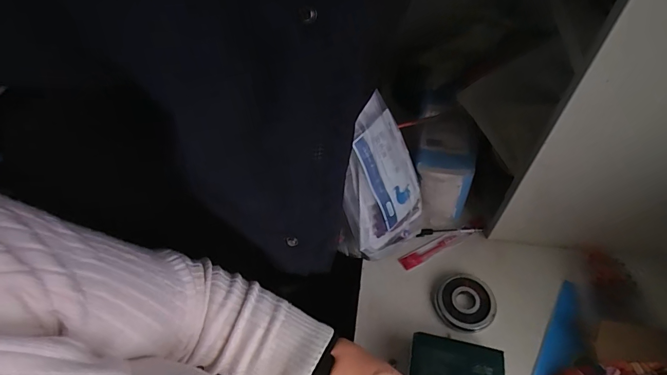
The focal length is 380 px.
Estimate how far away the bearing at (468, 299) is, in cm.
58.6
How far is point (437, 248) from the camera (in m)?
0.646
